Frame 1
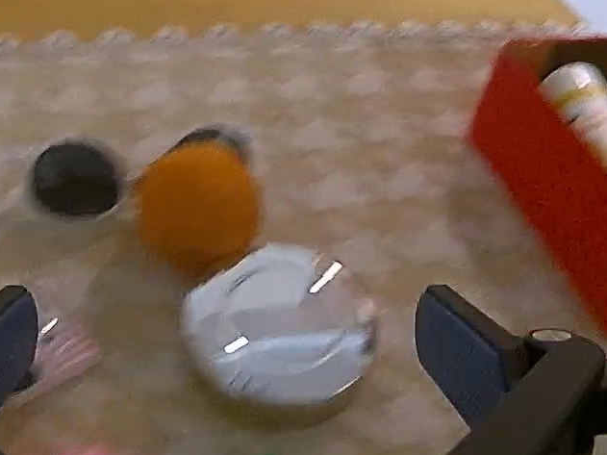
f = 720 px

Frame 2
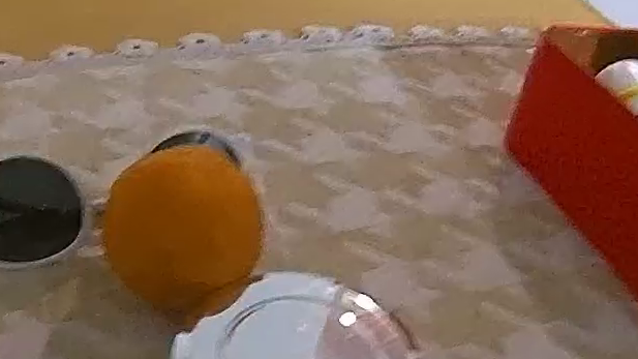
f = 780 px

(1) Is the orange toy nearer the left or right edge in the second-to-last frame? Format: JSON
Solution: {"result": "left"}
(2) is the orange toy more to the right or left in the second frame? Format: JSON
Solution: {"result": "left"}
